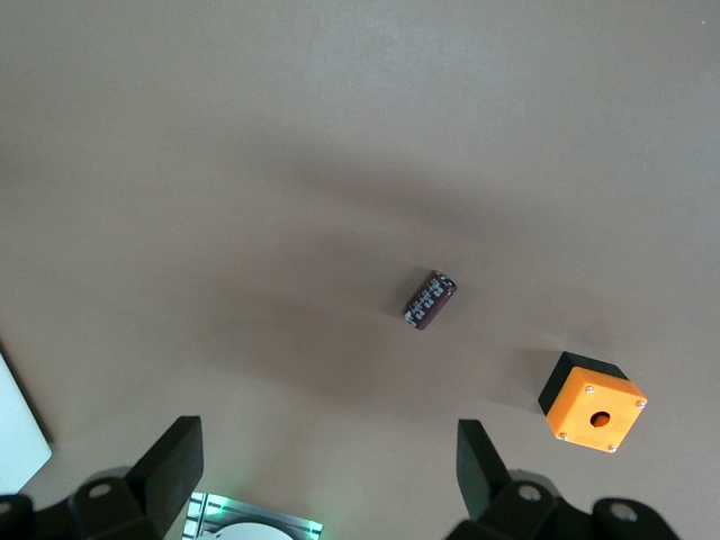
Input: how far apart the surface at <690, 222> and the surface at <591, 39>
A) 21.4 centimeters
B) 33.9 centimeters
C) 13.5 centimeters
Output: A
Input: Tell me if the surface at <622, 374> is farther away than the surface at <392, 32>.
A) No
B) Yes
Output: B
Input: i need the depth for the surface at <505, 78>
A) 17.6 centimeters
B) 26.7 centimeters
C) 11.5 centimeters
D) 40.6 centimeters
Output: D
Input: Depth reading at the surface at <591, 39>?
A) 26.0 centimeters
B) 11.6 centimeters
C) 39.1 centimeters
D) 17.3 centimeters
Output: C
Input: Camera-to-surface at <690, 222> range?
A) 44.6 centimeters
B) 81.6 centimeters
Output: A
